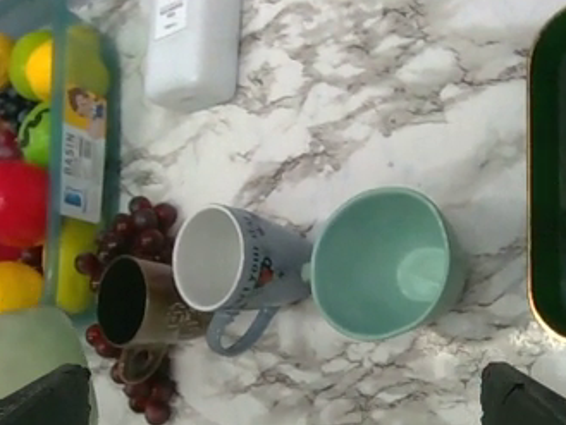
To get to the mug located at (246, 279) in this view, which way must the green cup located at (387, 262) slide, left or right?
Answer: left
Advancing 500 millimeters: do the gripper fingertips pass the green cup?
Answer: yes
